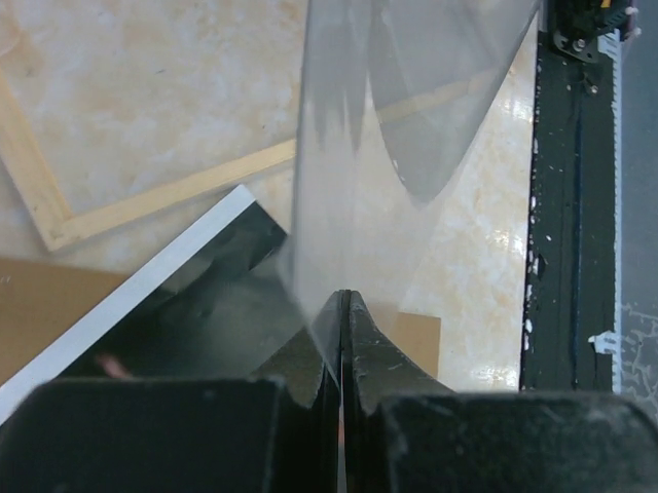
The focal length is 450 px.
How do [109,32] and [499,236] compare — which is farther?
[499,236]

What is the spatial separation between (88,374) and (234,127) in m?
0.201

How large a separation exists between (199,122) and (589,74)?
445mm

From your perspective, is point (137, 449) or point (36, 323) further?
point (36, 323)

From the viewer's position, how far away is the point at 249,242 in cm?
33.6

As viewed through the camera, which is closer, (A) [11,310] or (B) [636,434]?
(B) [636,434]

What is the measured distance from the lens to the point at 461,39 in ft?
1.468

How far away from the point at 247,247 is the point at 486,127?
27.3 centimetres

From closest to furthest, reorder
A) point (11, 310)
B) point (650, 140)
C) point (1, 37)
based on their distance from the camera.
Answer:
point (11, 310) < point (1, 37) < point (650, 140)

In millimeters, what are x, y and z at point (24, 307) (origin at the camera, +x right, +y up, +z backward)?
(-190, -38, -280)

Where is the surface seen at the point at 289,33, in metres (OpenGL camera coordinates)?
(-0.034, 0.182, -0.379)

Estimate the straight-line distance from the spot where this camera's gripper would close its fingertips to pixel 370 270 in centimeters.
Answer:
22.6

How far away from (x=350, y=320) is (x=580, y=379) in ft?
1.344

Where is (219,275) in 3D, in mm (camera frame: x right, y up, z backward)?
(-79, -21, -324)

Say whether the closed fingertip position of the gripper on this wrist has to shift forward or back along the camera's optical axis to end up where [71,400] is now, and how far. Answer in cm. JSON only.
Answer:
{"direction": "back", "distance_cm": 11.6}

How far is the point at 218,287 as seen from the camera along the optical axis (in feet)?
1.058

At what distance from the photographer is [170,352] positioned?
0.998ft

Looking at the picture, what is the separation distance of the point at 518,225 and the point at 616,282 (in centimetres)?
13.8

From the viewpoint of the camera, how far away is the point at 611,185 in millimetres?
486

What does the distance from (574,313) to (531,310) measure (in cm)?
5.6

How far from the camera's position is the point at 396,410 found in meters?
0.035

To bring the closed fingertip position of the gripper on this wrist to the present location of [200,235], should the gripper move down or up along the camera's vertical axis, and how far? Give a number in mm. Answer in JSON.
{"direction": "up", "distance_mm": 27}

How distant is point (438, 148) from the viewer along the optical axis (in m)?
0.417

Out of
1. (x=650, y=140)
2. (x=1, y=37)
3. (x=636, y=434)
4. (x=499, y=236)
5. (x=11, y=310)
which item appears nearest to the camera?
(x=636, y=434)

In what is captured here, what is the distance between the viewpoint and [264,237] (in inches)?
13.40

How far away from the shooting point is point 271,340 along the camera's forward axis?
330mm

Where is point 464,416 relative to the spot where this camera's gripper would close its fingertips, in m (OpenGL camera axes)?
(0.005, 0.007, 0.118)
